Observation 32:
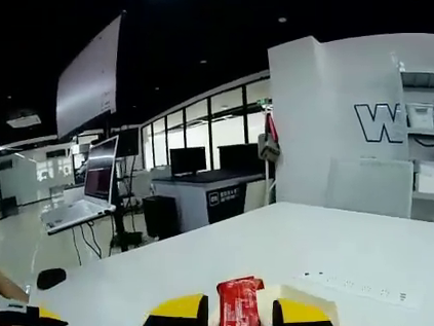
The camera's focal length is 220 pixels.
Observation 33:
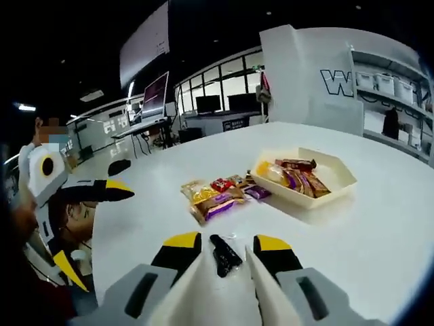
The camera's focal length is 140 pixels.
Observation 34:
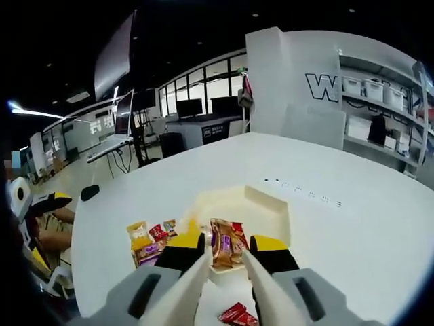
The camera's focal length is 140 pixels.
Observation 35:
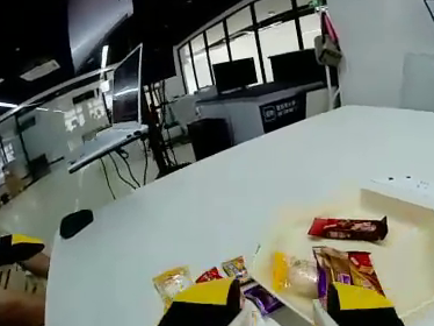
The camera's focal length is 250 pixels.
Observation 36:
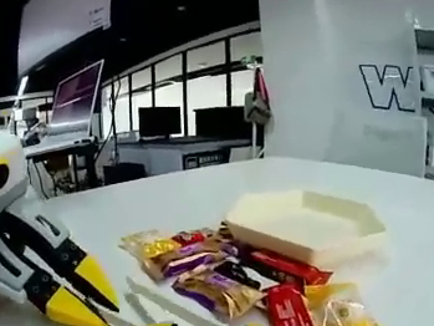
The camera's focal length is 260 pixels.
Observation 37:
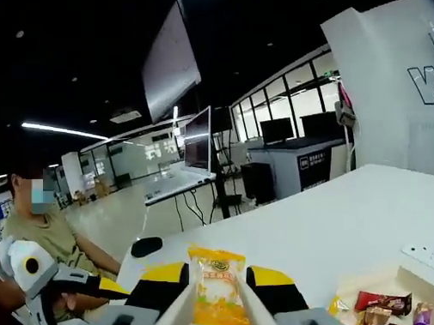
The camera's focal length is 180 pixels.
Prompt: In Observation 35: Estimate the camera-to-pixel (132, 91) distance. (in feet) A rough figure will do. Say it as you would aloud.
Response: two feet

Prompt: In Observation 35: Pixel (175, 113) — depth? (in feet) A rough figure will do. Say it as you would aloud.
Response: sixteen feet

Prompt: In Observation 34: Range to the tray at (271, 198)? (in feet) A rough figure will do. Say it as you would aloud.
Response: one foot

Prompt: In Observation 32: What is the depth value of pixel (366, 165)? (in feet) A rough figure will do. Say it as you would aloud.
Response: three feet

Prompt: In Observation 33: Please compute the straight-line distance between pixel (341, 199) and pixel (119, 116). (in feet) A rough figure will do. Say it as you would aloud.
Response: twenty feet

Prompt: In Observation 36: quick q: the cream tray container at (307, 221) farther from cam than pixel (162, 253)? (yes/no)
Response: yes

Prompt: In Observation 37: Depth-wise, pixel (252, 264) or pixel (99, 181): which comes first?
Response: pixel (252, 264)

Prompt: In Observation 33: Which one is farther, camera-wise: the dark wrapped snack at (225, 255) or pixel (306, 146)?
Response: pixel (306, 146)

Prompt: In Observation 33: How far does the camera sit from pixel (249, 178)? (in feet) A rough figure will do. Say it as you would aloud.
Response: one foot

